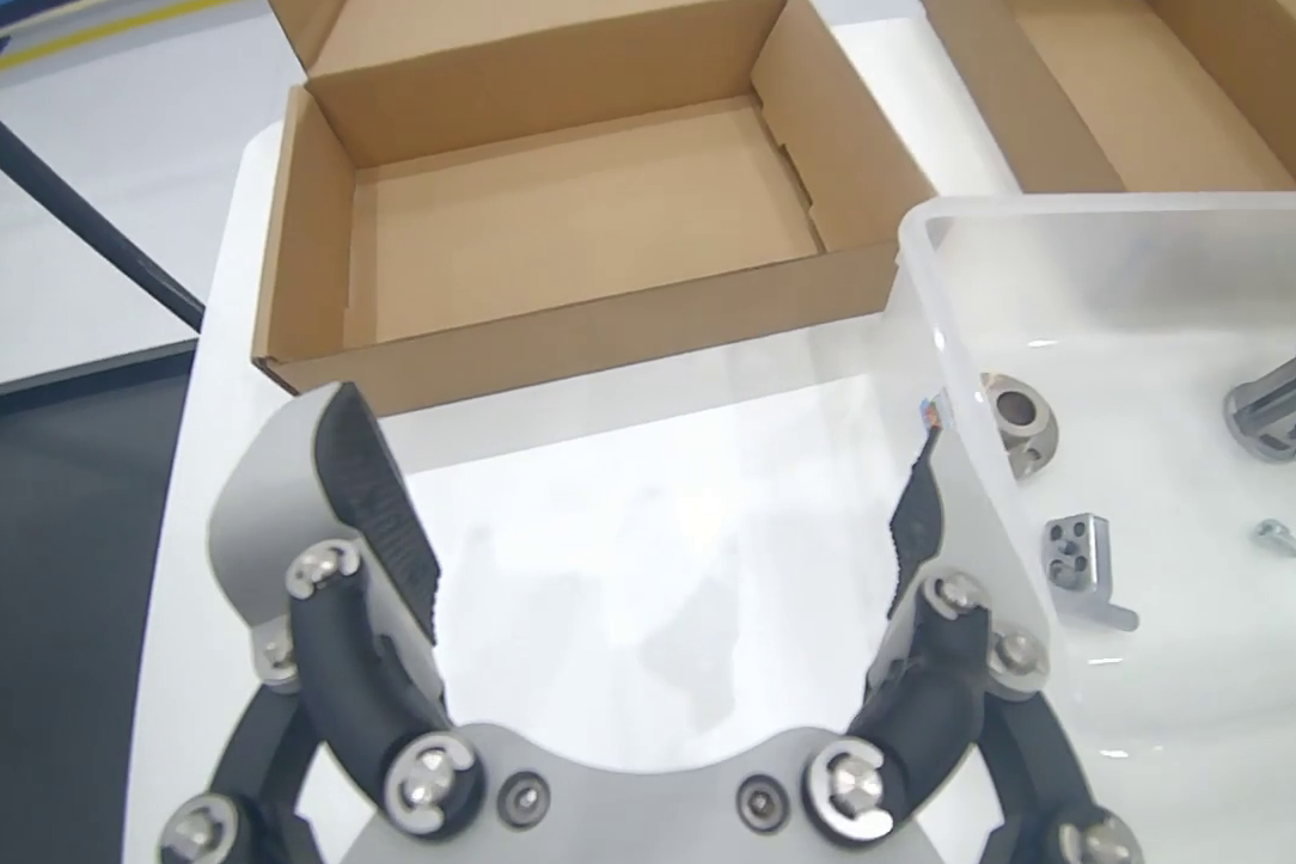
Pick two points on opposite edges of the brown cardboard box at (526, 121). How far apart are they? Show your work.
True span ≈ 31.5 cm
Endpoints: (279, 174), (844, 54)
Apparent span = √((844 − 279)² + (174 − 54)²) = 578 px
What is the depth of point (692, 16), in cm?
35.5
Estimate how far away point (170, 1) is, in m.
1.46
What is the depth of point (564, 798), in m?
0.06
